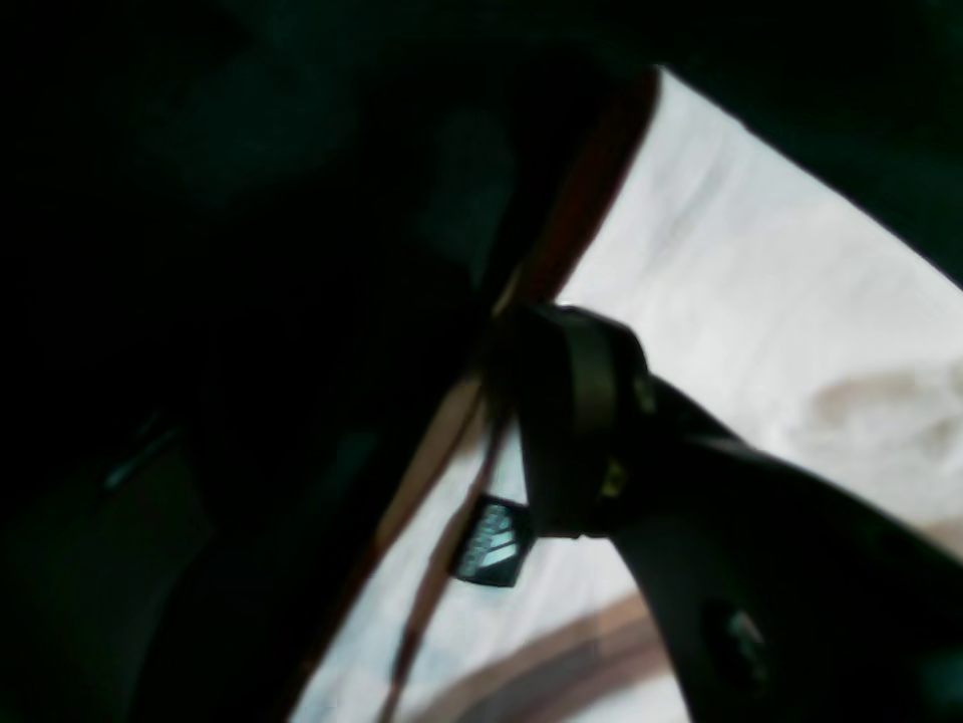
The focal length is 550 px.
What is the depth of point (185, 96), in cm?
9.3
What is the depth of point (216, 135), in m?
0.094
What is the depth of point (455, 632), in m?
0.098
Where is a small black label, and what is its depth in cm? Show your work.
Position in the image: (497, 540)
Edges: (479, 583), (513, 502)
Span in pixels = √((513 − 479)² + (583 − 502)²) = 88 px
Actual span ≈ 1.6 cm
Distance = focal length × actual span ÷ span in pixels = 550 × 1.6 ÷ 88 = 10.0 cm
